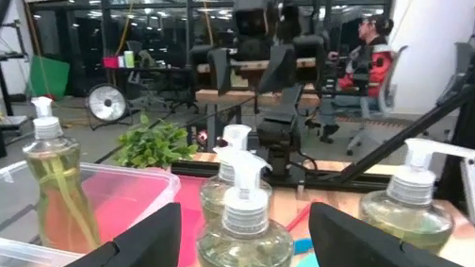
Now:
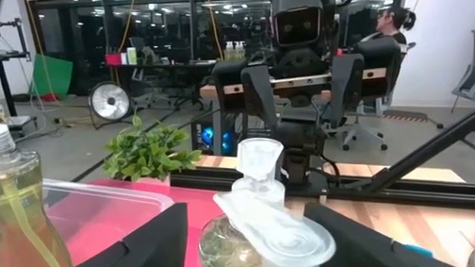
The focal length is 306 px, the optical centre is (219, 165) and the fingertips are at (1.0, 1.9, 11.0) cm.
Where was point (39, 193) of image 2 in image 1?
[77, 170]
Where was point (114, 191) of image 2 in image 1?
[132, 170]
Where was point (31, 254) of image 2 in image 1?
[70, 219]
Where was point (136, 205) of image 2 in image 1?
[150, 181]
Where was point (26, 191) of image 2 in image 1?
[68, 167]
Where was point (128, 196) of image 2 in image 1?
[143, 174]
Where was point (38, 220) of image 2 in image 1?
[75, 190]
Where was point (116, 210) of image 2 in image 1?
[134, 186]
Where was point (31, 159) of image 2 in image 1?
[73, 144]
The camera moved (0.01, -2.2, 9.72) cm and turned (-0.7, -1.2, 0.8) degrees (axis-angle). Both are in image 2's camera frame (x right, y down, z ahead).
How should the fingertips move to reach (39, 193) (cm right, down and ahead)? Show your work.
Same point in image 1: (77, 170)
Lens distortion: small
Without the rotation = (77, 170) rotated by (0.7, 1.2, -0.8) degrees = (85, 168)
Disparity in x = 85 − 39 = 46 px
Pixels from centre = 85 − 219 = -134 px
Depth = (focal length × move right − pixels from centre × move ahead) / disparity = (306 × 0.01 − (-134) × 9.72) / 46 = (3.06 − (-1302.48)) / 46 = 1305.54 / 46 = 28.4 cm
Right of the camera ≈ -17.0 cm
Down from the camera ≈ 2.7 cm
Offset = (right, down, depth) − fingertips = (-17.0, 2.7, 28.4) − (1.0, 1.9, 11.0) = (-18.0, 0.8, 17.4) cm
Is that point where the fingertips would close? no
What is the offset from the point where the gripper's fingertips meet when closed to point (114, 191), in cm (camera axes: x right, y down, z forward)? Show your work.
Same point in image 1: (132, 170)
Lens distortion: small
Without the rotation = (132, 170) rotated by (0.7, 1.2, -0.8) degrees = (139, 167)
Disparity in x = 139 − 114 = 25 px
Pixels from centre = 139 − 219 = -80 px
Depth = (focal length × move right − pixels from centre × move ahead) / disparity = (306 × 0.01 − (-80) × 9.72) / 25 = (3.06 − (-777.6)) / 25 = 780.66 / 25 = 31.2 cm
Right of the camera = (x − centre x) × depth / focal length = (114 − 219) × 31.2 / 306 = -10.7 cm
Down from the camera = (y − centre y) × depth / focal length = (191 − 165) × 31.2 / 306 = 2.7 cm
Offset = (right, down, depth) − fingertips = (-10.7, 2.7, 31.2) − (1.0, 1.9, 11.0) = (-11.7, 0.8, 20.2) cm
Is that point where the fingertips would close? no
